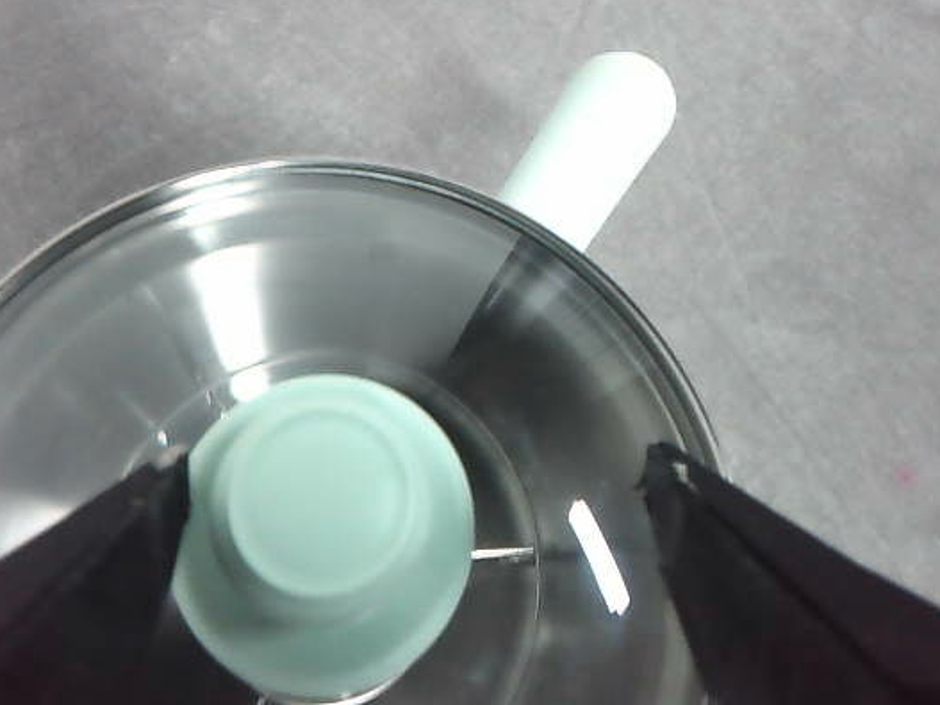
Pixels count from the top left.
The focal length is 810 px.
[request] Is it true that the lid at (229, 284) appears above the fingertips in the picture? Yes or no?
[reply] yes
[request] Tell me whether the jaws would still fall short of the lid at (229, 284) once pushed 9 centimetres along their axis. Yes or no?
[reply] no
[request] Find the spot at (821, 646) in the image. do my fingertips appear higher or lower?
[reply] higher
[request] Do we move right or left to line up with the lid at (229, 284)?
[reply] left
